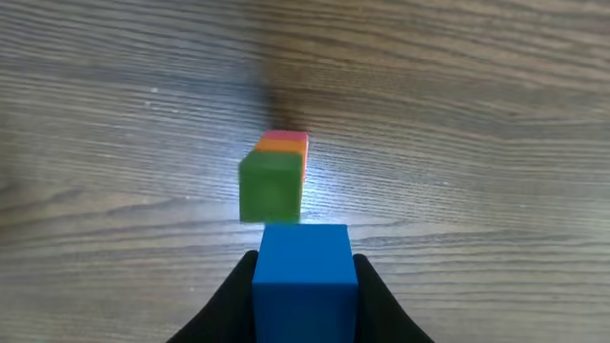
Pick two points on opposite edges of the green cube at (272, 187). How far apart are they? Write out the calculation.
Real size ≈ 2.6 cm
Edges: (239, 187), (301, 187)
Size in pixels = 301 - 239 = 62 px
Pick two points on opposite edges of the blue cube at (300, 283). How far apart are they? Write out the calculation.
Real size ≈ 2.4 cm
Edges: (253, 283), (356, 283)
Size in pixels = 356 - 253 = 103 px
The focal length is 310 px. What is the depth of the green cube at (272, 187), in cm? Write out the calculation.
Distance from the camera = focal length * real size / size in pixels = 310 * 2.6 / 62 = 13.0 cm
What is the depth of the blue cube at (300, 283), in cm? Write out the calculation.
Distance from the camera = focal length * real size / size in pixels = 310 * 2.4 / 103 = 7.2 cm
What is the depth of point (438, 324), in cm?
27.4
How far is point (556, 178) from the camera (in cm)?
23.6
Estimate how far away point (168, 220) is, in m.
0.24
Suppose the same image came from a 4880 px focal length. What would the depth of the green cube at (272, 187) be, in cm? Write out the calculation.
Distance from the camera = focal length * real size / size in pixels = 4880 * 2.6 / 62 = 204.6 cm
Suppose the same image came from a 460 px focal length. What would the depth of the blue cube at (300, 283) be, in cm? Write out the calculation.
Distance from the camera = focal length * real size / size in pixels = 460 * 2.4 / 103 = 10.7 cm
